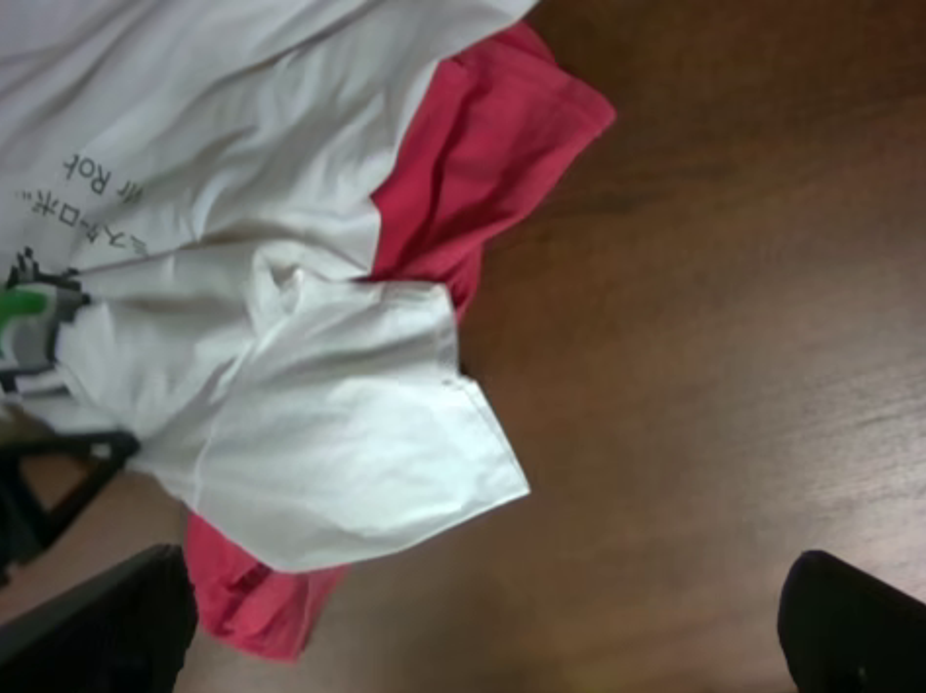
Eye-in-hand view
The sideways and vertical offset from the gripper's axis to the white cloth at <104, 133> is 22.3cm to the left and 3.4cm up.
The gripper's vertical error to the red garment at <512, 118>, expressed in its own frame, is 4.4cm up.
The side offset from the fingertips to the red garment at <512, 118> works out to 1.2cm to the right.
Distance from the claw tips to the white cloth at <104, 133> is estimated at 38.3cm.
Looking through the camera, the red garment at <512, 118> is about 32.8cm away.
